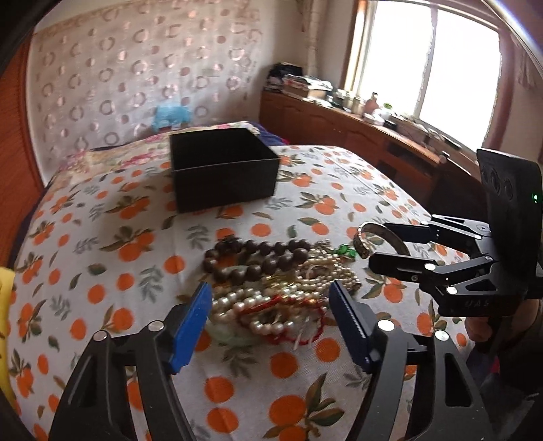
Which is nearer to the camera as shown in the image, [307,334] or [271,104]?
[307,334]

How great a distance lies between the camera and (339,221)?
0.853ft

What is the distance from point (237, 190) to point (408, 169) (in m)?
1.239

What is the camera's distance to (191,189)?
0.210m

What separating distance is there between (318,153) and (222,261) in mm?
340

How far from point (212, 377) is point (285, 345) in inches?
2.36

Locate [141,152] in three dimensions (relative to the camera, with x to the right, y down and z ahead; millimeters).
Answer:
(-751, -454, 977)

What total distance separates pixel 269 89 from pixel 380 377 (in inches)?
95.12

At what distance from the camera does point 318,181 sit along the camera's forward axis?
325mm

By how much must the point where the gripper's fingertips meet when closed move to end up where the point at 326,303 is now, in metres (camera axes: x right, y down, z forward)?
(0.045, 0.024, 0.028)

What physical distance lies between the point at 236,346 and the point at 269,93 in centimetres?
228.7

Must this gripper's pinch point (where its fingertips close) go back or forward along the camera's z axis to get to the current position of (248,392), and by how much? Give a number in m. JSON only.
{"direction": "back", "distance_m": 0.019}

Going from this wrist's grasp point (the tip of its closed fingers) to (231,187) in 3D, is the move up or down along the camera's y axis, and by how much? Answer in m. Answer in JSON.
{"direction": "up", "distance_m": 0.084}

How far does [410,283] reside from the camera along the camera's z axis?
0.653 feet

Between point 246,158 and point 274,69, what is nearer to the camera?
point 246,158

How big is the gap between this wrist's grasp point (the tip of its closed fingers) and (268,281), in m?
0.033

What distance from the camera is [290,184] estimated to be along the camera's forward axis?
306 mm

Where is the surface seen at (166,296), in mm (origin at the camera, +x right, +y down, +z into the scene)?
(-88, 56, 154)

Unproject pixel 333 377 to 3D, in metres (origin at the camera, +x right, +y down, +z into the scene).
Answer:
(0.047, 0.111, 0.124)

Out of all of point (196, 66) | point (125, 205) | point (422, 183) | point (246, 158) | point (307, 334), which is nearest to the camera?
point (307, 334)

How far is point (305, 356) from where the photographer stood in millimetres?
136

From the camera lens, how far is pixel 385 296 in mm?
184

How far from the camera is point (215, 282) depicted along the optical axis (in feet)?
0.549

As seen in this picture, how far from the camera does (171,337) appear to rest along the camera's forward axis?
6.6cm

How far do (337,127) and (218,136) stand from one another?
137.2cm

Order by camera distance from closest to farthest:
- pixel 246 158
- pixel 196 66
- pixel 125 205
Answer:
pixel 125 205 → pixel 246 158 → pixel 196 66

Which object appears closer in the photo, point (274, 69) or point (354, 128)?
point (354, 128)
